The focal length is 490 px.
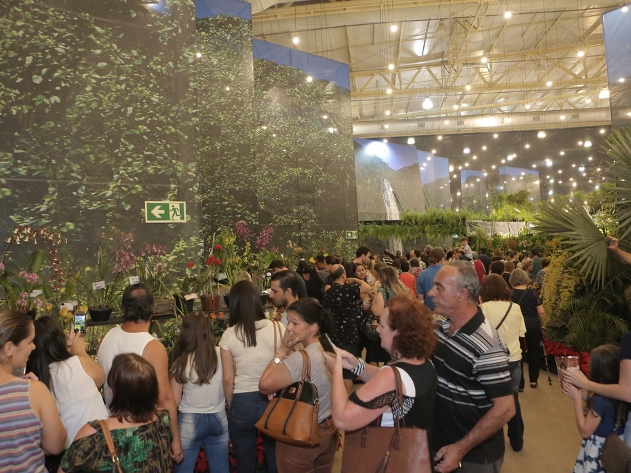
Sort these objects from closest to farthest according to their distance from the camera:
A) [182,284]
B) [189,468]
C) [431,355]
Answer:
1. [431,355]
2. [189,468]
3. [182,284]

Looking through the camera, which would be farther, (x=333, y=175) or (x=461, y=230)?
(x=461, y=230)

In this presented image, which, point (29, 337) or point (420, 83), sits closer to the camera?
point (29, 337)

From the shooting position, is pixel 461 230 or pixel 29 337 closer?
pixel 29 337

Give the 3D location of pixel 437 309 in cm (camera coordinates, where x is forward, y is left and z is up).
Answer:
(220, -55, -33)

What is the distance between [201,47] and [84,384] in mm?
6848

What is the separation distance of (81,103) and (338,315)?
10.7 ft

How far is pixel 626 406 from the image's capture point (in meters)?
2.40

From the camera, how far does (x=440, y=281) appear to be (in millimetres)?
2206

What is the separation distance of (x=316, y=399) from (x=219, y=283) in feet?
11.4

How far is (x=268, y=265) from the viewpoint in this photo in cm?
687

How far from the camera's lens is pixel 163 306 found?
13.9ft

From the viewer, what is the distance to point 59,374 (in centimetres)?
225

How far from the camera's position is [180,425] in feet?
8.80

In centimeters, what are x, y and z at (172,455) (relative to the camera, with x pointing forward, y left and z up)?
(246, 72, -110)

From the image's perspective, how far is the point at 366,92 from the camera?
17.4 meters

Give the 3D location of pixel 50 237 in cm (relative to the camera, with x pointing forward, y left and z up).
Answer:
(428, 233, -1)

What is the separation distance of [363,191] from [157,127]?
42.1ft

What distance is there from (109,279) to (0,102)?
1885 mm

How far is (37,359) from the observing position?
2.27 meters

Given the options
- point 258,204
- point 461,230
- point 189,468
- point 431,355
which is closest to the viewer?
point 431,355

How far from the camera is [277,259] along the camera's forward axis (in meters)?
7.33

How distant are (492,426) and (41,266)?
13.4 feet
